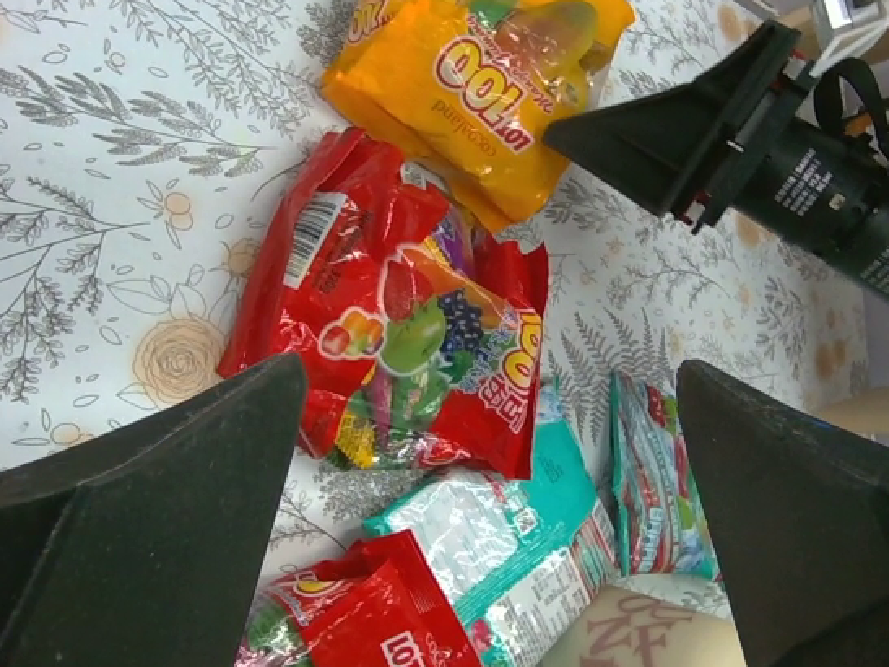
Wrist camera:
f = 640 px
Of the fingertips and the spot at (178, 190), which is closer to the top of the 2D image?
The spot at (178, 190) is closer to the top edge than the fingertips.

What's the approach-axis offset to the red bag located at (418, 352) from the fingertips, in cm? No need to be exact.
The fingertips would come level with the red bag located at (418, 352) after a forward move of 9 cm.

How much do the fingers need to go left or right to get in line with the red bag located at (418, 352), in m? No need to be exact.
To line the gripper up with the red bag located at (418, 352), it needs to move 0.03 m to the left.

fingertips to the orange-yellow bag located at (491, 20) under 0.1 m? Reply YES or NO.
NO

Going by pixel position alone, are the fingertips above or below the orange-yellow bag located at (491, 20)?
The fingertips appear below the orange-yellow bag located at (491, 20) in the camera image.

